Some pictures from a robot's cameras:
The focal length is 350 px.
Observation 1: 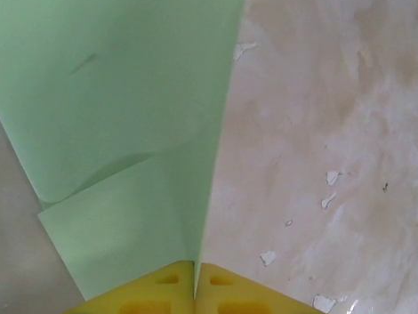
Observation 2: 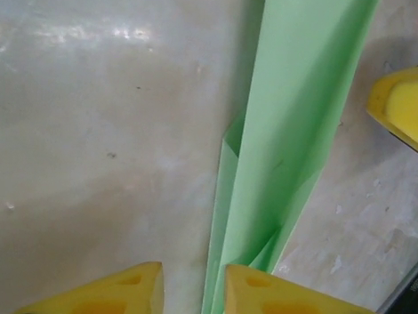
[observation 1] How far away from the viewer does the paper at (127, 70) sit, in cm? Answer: Maybe 10.1 cm.
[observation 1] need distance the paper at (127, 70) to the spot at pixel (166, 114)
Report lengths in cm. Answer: That's roughly 1.8 cm.
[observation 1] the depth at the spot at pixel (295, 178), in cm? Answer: The camera is 14.4 cm from the spot at pixel (295, 178).
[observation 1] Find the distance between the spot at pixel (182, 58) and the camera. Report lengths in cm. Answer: Estimated at 11.1 cm.
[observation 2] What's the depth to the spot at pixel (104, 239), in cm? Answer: Looks like 9.1 cm.
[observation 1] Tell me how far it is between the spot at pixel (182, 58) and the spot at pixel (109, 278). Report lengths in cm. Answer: About 7.1 cm.
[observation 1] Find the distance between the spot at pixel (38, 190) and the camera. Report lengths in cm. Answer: That's 8.8 cm.
